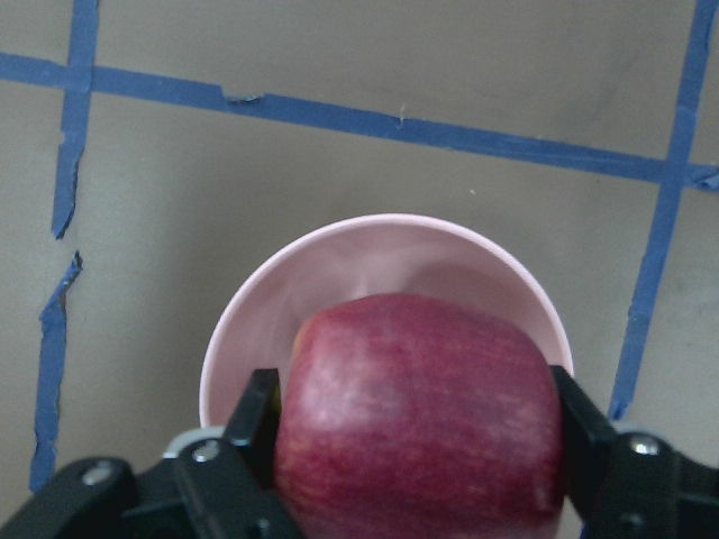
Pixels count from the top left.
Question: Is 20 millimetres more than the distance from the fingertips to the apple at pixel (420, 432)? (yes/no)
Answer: no

